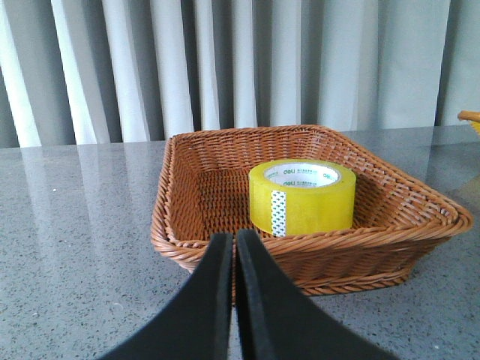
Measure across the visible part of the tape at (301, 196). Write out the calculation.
Actual span ~ 10.3 cm
Opposite edges: (250, 197), (354, 197)
Span in the image = 354 - 250 = 104 px
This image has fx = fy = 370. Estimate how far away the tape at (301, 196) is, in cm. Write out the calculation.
Depth = focal length * actual span / span in the image = 370 * 10.3 / 104 = 36.6 cm
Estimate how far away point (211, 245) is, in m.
0.10
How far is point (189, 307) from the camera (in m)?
0.07
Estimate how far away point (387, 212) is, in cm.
35.9
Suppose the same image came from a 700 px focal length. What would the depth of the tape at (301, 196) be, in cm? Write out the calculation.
Depth = focal length * actual span / span in the image = 700 * 10.3 / 104 = 69.3 cm
